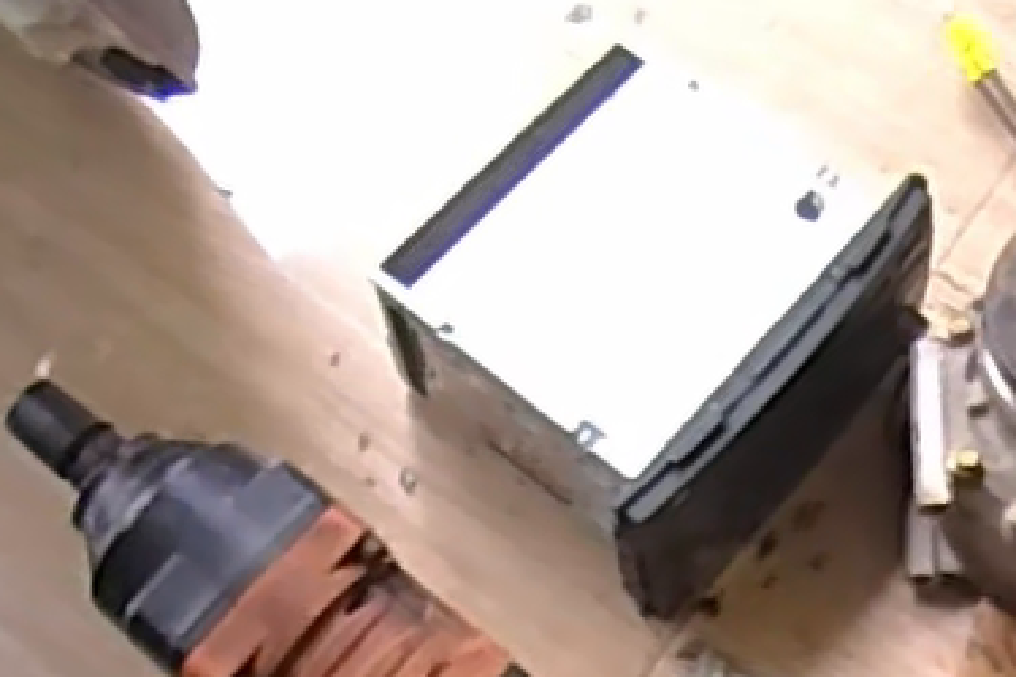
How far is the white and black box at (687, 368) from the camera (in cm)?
75.9
